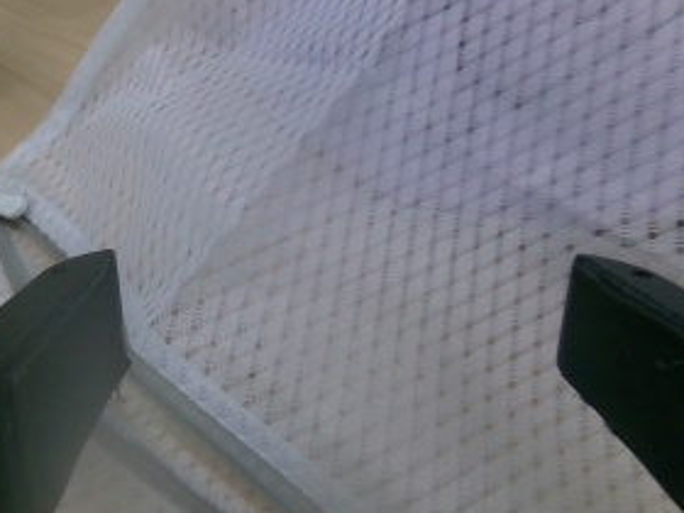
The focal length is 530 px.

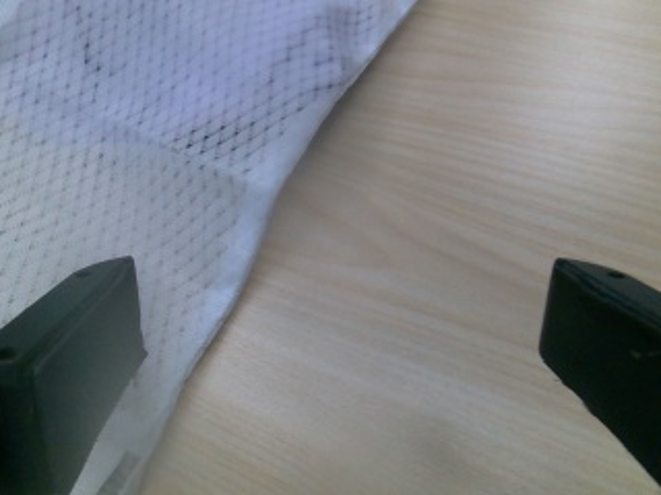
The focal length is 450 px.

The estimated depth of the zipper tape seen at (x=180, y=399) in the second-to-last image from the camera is 0.16 metres.
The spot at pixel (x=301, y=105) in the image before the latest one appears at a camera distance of 0.19 metres.
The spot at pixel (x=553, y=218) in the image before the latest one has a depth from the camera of 0.15 metres.
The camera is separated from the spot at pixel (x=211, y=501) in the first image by 0.15 metres.
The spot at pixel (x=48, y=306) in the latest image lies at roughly 0.07 metres from the camera.
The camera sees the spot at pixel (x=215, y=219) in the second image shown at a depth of 0.17 metres.
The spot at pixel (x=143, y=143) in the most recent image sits 0.18 metres from the camera.
